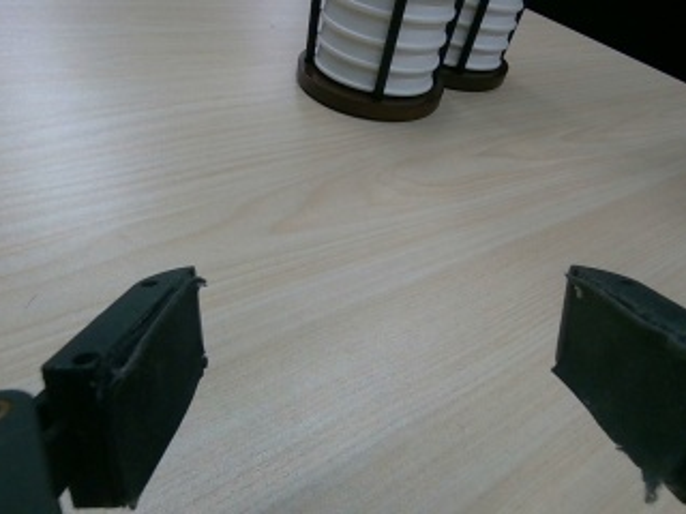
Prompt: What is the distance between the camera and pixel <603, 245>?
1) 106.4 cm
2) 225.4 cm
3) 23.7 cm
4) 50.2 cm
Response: 3) 23.7 cm

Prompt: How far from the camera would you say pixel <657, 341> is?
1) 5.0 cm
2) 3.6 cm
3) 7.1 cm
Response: 3) 7.1 cm

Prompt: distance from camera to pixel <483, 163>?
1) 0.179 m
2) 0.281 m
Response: 2) 0.281 m

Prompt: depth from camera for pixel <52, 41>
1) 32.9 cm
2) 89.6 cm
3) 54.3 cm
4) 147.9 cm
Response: 1) 32.9 cm

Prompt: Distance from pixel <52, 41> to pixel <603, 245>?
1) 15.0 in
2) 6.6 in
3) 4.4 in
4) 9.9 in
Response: 1) 15.0 in

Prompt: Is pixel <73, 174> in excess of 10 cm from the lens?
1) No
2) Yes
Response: 2) Yes

